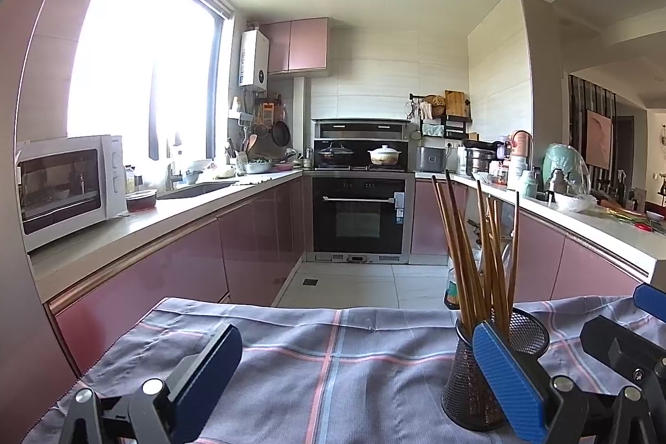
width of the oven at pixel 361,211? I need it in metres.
I'd put it at 0.80 meters.
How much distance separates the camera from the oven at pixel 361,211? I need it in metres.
About 2.31 meters.
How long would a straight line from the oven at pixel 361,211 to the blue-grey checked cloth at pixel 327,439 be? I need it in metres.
Approximately 2.14 meters.
